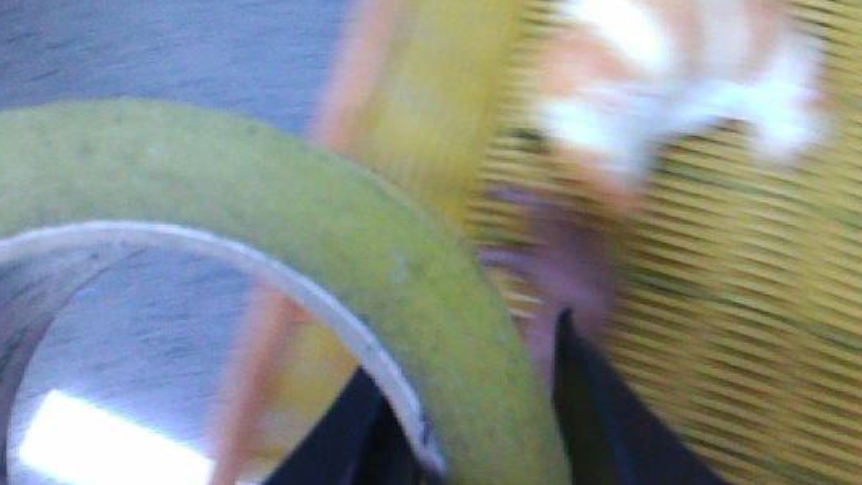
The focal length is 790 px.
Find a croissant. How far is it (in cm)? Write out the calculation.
Pixel: (668, 47)
Opposite edges: (530, 109), (802, 30)
Span in the image = √((802 − 530)² + (109 − 30)²) = 283 px
Physical span ≈ 9.4 cm
Depth = focal length × physical span ÷ span in the image = 790 × 9.4 ÷ 283 = 26.2 cm
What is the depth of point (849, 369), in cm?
27.5
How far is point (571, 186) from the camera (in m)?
0.276
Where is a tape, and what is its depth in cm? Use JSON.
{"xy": [71, 185], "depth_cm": 9.1}
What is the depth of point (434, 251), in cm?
9.2
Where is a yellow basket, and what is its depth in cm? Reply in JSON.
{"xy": [804, 325], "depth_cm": 27.9}
